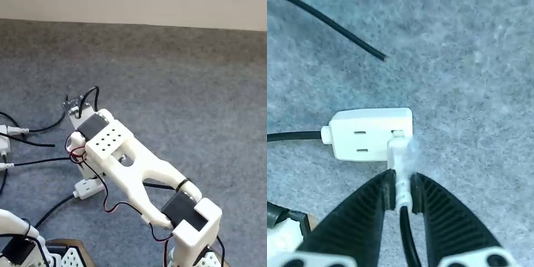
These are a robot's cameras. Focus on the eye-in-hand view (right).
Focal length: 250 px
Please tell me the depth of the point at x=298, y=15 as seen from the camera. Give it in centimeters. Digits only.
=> 13.7
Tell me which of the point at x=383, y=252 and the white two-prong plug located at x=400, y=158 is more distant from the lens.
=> point at x=383, y=252
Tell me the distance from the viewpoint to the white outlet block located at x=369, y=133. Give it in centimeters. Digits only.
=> 14.9
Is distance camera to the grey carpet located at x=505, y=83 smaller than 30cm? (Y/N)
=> Y.
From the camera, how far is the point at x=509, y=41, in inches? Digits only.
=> 5.3
